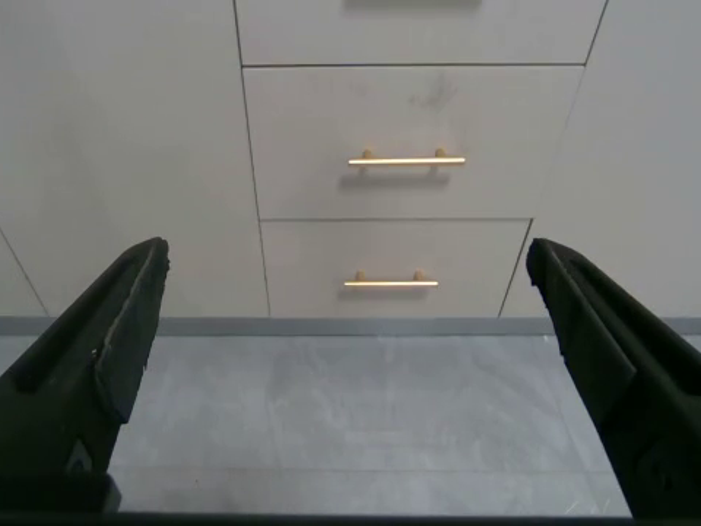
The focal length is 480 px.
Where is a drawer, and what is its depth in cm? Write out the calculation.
Position in the image: (462, 253)
Edges: (266, 268), (513, 268)
Size in pixels = 513 - 266 = 247 px
Actual size ≈ 41.4 cm
Distance from the camera = focal length * actual size / size in pixels = 480 * 41.4 / 247 = 80.5 cm
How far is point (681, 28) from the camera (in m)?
0.54
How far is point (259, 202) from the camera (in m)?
0.70
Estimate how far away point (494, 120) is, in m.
0.62
